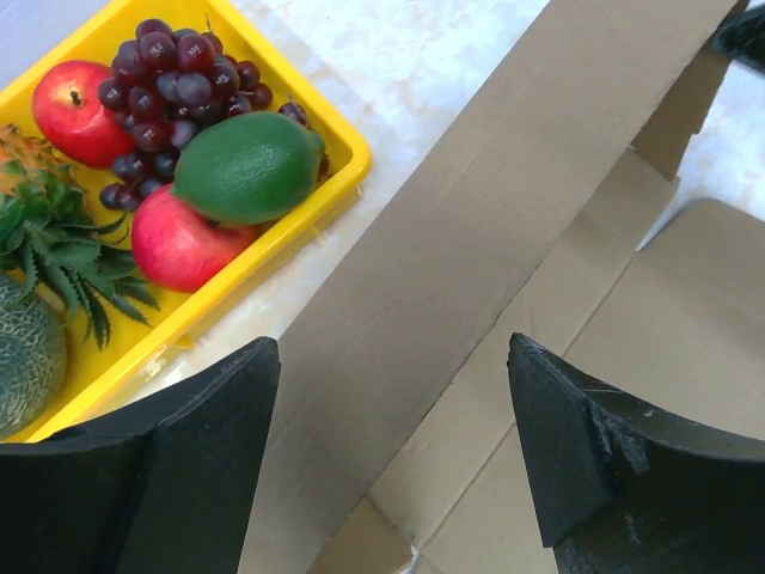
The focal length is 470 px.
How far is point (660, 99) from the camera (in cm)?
14.9
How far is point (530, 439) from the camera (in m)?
0.126
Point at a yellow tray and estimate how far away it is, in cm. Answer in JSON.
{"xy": [104, 377], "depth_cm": 29.0}
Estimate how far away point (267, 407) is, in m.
0.138
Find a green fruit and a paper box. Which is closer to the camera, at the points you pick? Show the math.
Green fruit: pixel (251, 166), depth ~ 25.8 cm
Paper box: pixel (386, 334), depth ~ 15.2 cm
Comparison: 15.2 < 25.8
Answer: paper box
